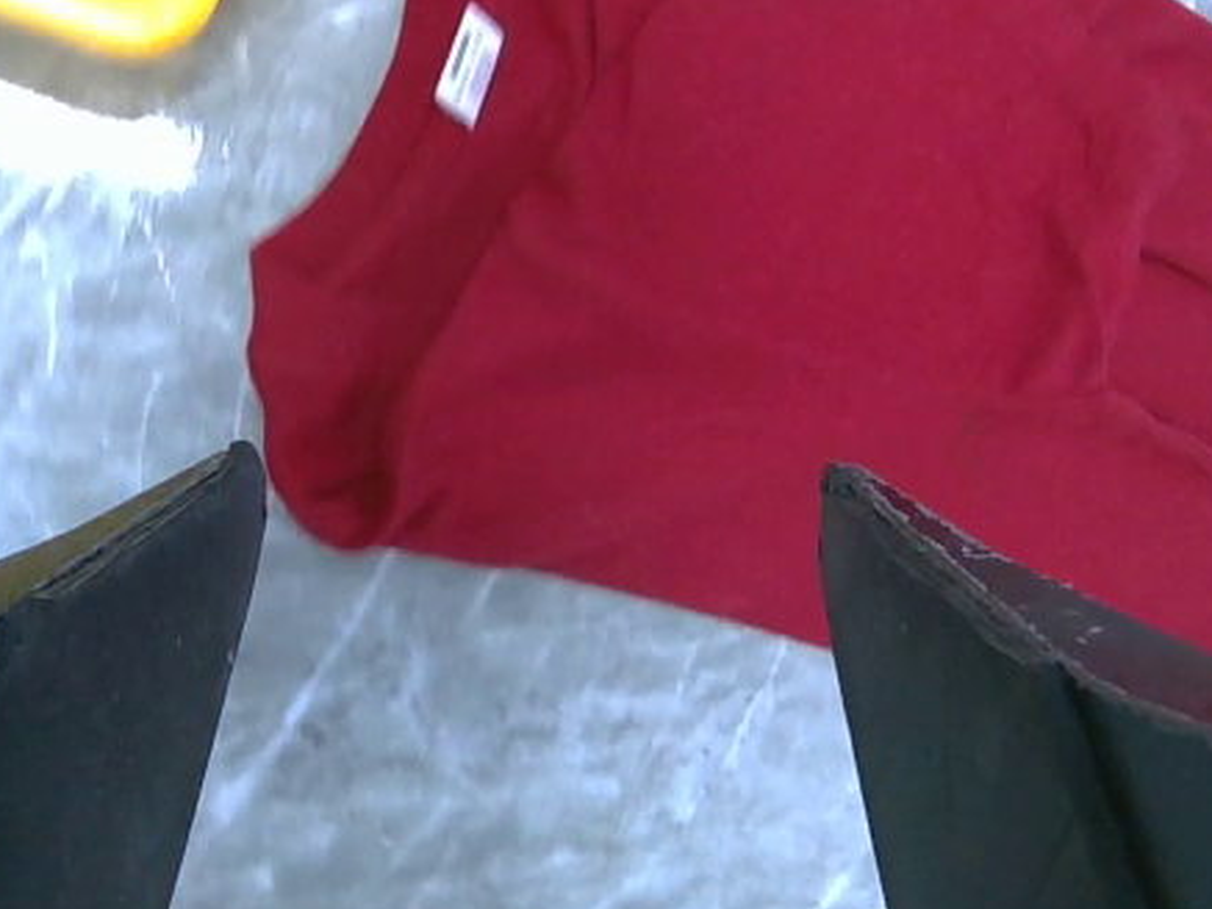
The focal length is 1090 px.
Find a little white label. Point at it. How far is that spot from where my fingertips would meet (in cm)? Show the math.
Where the fingertips would meet: pixel (538, 482), depth ≈ 14.9 cm
Little white label: pixel (464, 81), depth ≈ 29.9 cm
Forward = object depth − fingertip depth = 29.9 − 14.9 = 15.0 cm
Right of the fingertips ≈ -2.6 cm
Down from the fingertips ≈ -9.3 cm
Distance = √(forward² + right² + down²) = √(15.0² + (-2.6)² + (-9.3)²) = 17.8 cm
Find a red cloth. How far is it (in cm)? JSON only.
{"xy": [847, 167], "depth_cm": 34.6}
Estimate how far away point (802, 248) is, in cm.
34.0
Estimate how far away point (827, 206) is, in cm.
34.3
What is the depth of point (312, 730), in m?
0.30
